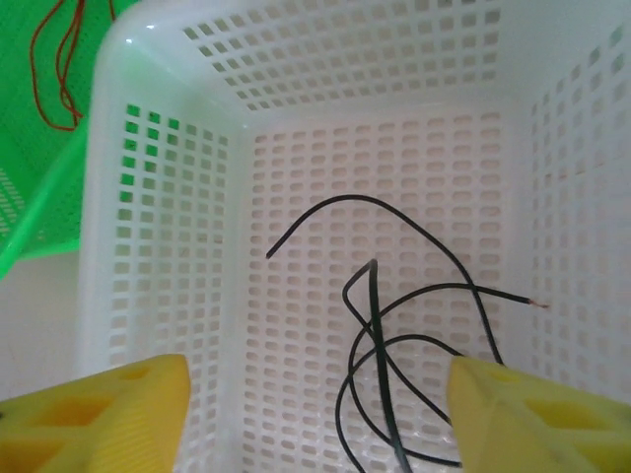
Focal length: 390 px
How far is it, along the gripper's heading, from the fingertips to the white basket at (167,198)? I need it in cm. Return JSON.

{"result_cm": 15.8}

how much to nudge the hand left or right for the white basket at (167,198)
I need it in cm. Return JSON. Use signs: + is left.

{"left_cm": 9.5}

